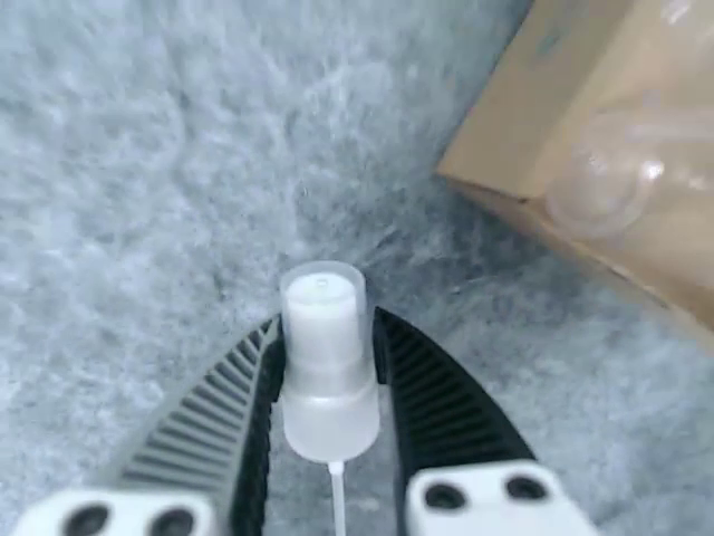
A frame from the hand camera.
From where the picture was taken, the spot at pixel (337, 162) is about 14.3 cm away.
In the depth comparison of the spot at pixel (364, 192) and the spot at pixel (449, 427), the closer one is the spot at pixel (449, 427).
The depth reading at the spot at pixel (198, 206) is 14.2 cm.
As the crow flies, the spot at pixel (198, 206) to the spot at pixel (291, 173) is 2.8 cm.
